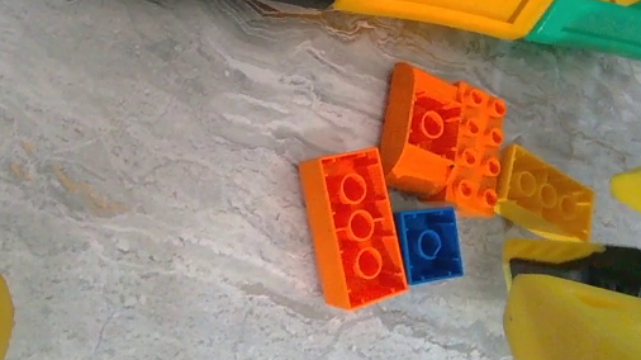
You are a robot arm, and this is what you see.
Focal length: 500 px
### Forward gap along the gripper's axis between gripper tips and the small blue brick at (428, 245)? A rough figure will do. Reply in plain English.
Still 11 cm.

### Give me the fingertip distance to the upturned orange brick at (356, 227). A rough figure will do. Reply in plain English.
Roughly 13 cm.

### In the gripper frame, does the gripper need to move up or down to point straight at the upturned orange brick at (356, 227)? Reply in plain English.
Go down.

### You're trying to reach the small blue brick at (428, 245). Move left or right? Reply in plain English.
The answer is right.

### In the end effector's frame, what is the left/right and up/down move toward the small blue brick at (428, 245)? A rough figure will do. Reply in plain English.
Go 8 cm right and 8 cm down.

